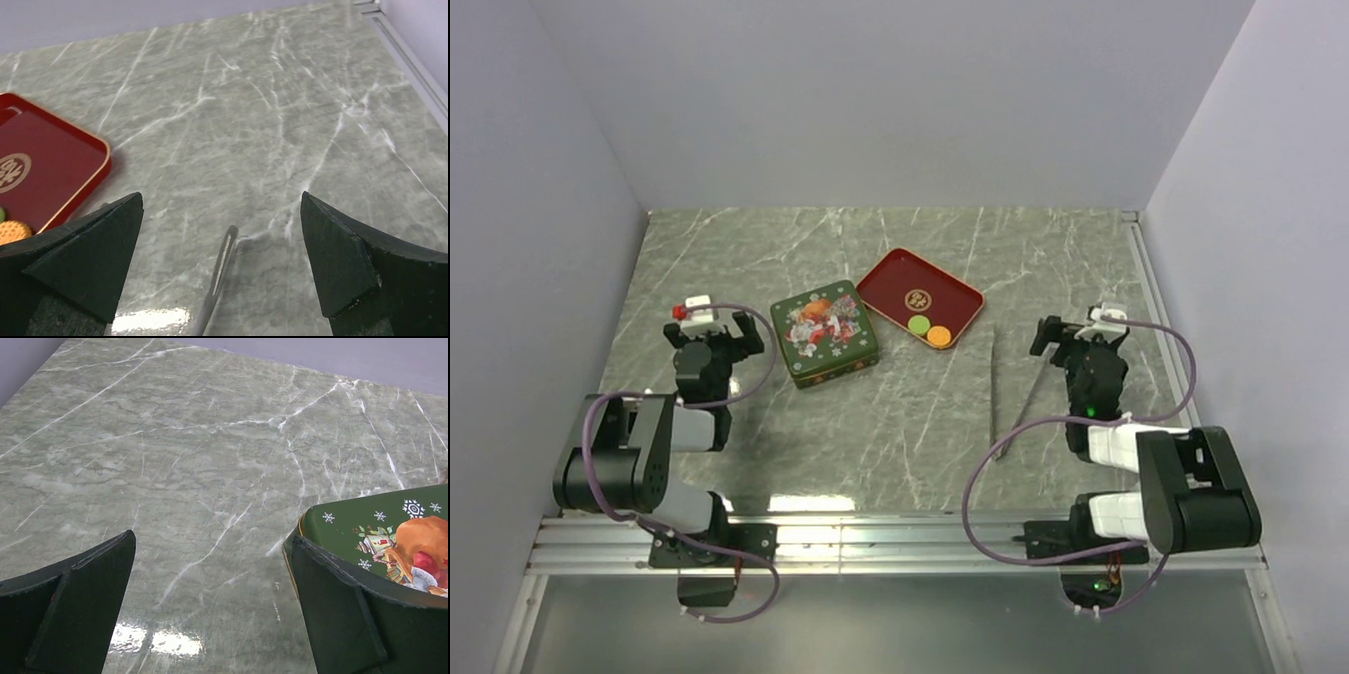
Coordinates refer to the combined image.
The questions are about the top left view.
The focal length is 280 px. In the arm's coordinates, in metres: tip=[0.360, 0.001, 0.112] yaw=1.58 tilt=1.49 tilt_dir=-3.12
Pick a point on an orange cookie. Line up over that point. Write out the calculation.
Orange cookie: at (11, 230)
Where the gripper would land: (240, 258)
Offset right in the image ~ -0.218 m
Offset up in the image ~ 0.027 m
Image right, in the arm's axes = (cos(yaw), sin(yaw)) = (cos(1.58), sin(1.58)) = (-0.009, 1.000)
Image up, in the arm's axes = (-sin(yaw), cos(yaw)) = (-1.000, -0.009)
Move = offset right * image right + offset up * image up = -0.218 * (-0.009, 1.000) + 0.027 * (-1.000, -0.009) = (-0.025, -0.218) m
Goal = tip + move = (0.360, 0.001) + (-0.025, -0.218) = (0.335, -0.217) m
Length of the move = sqrt((-0.025)**2 + (-0.218)**2) = 0.219 m
Lined up to begin with (within 0.02 m)? 0.219 >= 0.02, so no
